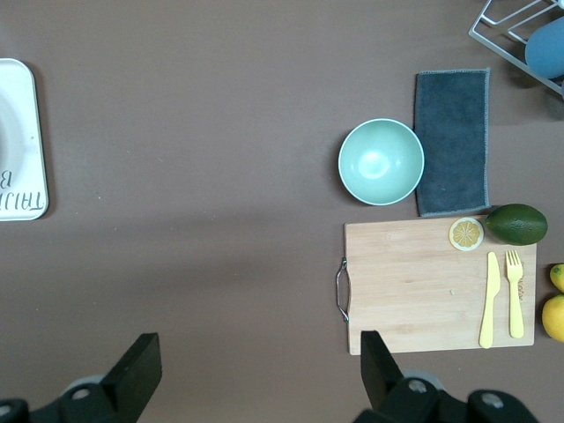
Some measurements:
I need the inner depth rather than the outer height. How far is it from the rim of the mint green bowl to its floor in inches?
About 1.5 in.
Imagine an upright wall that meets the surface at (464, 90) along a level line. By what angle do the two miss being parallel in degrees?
About 90 degrees.
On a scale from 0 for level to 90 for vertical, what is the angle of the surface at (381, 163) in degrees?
About 9 degrees.
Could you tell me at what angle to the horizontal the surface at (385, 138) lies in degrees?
About 33 degrees.
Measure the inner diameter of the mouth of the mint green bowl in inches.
About 4.9 in.
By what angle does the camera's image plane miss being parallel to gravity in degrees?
About 84 degrees.
